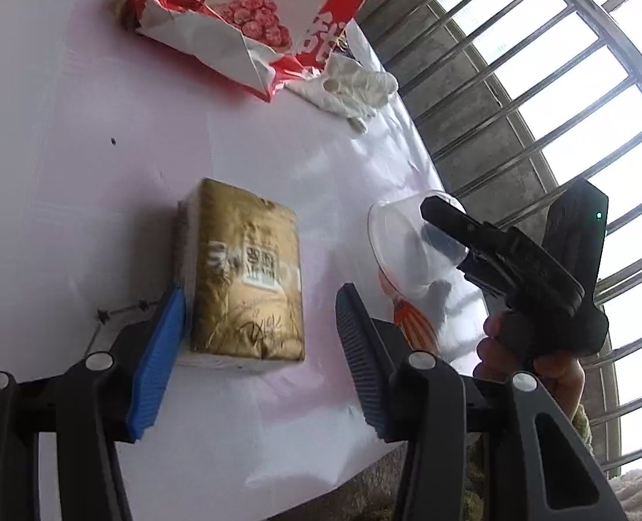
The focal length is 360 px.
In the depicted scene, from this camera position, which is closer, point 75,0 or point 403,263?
point 75,0

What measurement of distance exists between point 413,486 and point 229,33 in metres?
0.213

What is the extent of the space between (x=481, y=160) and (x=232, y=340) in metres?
1.128

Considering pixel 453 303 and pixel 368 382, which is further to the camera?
pixel 453 303

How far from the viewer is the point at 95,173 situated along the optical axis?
0.133 meters

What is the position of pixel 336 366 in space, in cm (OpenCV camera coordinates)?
(1.0, 6.0, 20.1)

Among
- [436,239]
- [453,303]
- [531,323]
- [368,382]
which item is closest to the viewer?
[368,382]

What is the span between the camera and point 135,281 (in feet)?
0.437

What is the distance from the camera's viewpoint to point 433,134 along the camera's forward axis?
45.87 inches

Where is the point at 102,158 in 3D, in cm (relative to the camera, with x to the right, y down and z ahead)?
(-9.9, -4.4, 13.7)

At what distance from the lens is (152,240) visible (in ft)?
0.477

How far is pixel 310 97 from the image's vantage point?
281mm

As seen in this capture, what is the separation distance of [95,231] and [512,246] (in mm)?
224

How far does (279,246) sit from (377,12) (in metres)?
1.612

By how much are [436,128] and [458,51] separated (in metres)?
0.298

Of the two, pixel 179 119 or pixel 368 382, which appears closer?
pixel 368 382

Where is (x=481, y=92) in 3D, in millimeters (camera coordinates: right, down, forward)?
(557, -526, 1024)

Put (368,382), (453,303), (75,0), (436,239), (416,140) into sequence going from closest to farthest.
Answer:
(368,382), (75,0), (436,239), (453,303), (416,140)

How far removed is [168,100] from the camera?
0.583 ft

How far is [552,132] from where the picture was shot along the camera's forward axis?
0.817 metres

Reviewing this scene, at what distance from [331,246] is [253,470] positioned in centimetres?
14.5

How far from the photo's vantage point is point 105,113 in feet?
0.472

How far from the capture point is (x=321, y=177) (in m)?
0.257
